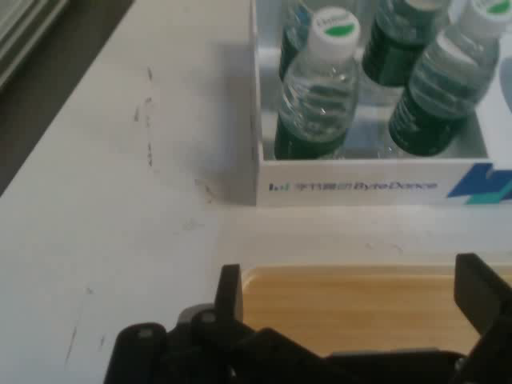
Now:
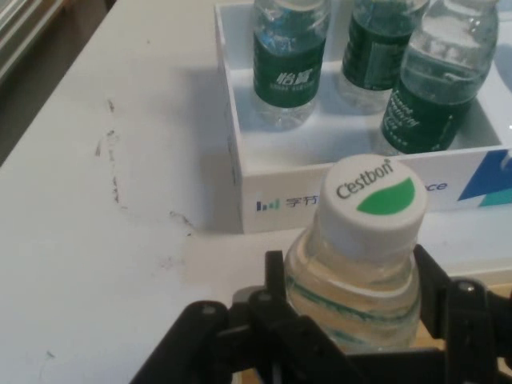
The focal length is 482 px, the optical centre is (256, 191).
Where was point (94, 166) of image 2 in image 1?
[132, 130]
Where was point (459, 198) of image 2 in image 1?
[447, 196]
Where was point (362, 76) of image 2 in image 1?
[378, 73]
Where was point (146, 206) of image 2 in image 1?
[174, 173]
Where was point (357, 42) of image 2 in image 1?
[376, 43]
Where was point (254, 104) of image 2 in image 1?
[278, 85]
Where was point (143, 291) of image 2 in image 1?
[167, 246]
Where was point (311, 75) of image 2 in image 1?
hidden
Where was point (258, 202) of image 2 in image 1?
[271, 184]
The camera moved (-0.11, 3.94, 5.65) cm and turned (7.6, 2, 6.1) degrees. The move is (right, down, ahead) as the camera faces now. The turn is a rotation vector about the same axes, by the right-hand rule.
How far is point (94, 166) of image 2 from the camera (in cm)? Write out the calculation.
Same point in image 1: (132, 130)
Lens distortion: small
Corrected for the turn = (132, 130) rotated by (-7.6, -2, -6.1) degrees = (112, 208)
Disparity in y = 208 - 166 = 42 px
Pixels from centre = 208 - 191 = 17 px
Depth = (focal length × move down - pixels from centre × move ahead) / disparity = (482 × 3.94 - 17 × 5.65) / 42 = (1899.08 - 96.05) / 42 = 1803.03 / 42 = 42.9 cm
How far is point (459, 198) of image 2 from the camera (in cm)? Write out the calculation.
Same point in image 1: (447, 196)
Lens distortion: small
Corrected for the turn = (447, 196) rotated by (-7.6, -2, -6.1) degrees = (432, 240)
Disparity in y = 240 - 198 = 42 px
Pixels from centre = 240 - 191 = 49 px
Depth = (focal length × move down - pixels from centre × move ahead) / disparity = (482 × 3.94 - 49 × 5.65) / 42 = (1899.08 - 276.85) / 42 = 1622.23 / 42 = 38.6 cm
